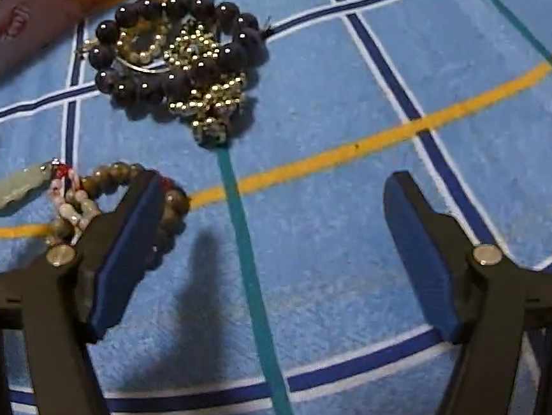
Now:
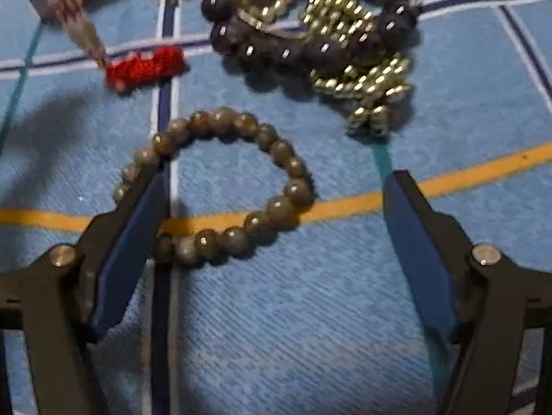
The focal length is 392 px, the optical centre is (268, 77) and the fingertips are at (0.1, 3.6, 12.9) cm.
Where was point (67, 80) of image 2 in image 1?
[5, 127]
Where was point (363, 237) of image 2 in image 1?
[204, 223]
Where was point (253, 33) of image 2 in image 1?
[131, 73]
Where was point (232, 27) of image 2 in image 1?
[111, 71]
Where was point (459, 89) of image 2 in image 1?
[299, 94]
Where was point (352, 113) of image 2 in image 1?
[194, 126]
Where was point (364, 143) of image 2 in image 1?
[211, 150]
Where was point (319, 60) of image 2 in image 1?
[167, 89]
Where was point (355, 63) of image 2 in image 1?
[198, 87]
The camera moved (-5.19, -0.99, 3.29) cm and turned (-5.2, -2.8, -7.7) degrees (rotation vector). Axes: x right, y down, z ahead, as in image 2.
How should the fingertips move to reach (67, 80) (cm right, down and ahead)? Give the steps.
In image 1: (5, 127)
Lens distortion: too large to triangulate
Depth by eye ~ 16.1 cm
Right of the camera ~ -9.1 cm
Down from the camera ~ 0.1 cm
From the fingertips = (right, down, depth) - fingertips = (-9.1, 0.1, 16.1) - (0.1, 3.6, 12.9) = (-9.2, -3.5, 3.2) cm
Between the fingers? no
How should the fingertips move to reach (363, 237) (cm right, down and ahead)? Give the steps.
In image 1: (204, 223)
Lens distortion: too large to triangulate
Depth by eye ~ 10.9 cm
Right of the camera ~ 2.9 cm
Down from the camera ~ 4.8 cm
From the fingertips = (right, down, depth) - fingertips = (2.9, 4.8, 10.9) - (0.1, 3.6, 12.9) = (2.8, 1.2, -2.0) cm
Between the fingers? maybe
